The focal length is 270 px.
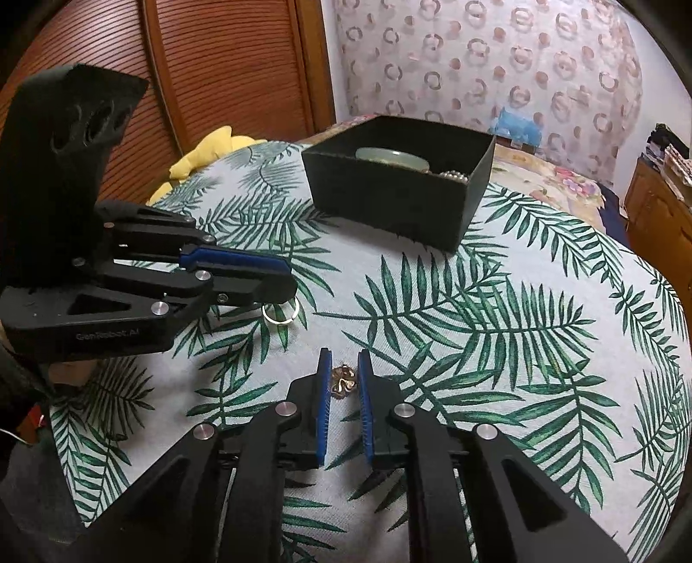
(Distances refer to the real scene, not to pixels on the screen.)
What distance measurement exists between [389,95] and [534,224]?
6.935 ft

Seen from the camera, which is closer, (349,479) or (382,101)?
(349,479)

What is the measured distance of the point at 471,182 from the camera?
0.13m

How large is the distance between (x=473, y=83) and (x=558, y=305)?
1.98 meters

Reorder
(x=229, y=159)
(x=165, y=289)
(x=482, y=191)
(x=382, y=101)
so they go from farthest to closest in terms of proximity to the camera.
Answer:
(x=382, y=101), (x=229, y=159), (x=482, y=191), (x=165, y=289)

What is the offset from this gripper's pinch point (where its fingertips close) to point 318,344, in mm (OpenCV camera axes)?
(-16, -8, 15)

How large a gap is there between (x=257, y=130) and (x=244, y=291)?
1153mm

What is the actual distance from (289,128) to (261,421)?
1.35 meters

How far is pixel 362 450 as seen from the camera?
10.6 centimetres

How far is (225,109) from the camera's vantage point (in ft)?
2.59

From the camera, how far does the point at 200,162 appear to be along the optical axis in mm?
580

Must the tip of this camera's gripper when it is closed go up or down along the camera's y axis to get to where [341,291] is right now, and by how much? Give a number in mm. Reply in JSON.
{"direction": "up", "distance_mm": 37}

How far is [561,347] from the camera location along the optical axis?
0.12 m

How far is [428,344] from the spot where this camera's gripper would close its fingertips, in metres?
0.04

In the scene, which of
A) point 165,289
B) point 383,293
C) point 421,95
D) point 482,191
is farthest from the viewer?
point 421,95

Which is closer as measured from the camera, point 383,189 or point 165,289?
point 165,289

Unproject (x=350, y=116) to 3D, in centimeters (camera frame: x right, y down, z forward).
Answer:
(5.7, -156.1, 200.1)

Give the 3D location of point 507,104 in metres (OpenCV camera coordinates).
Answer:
(1.115, -1.288, 1.227)

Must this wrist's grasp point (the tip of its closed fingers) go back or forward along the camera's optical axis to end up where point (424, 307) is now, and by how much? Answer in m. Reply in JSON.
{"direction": "forward", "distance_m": 0.021}

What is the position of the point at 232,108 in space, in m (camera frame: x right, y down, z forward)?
(-0.447, -0.734, 0.809)

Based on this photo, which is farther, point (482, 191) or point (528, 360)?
point (482, 191)

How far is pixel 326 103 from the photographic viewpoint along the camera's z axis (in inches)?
73.90

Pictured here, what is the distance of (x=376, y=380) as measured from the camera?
99 mm

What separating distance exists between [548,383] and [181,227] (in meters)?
0.22

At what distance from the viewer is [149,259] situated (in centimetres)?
12.0

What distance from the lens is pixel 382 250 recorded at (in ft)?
0.61

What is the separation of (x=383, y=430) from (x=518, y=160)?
1.30 meters
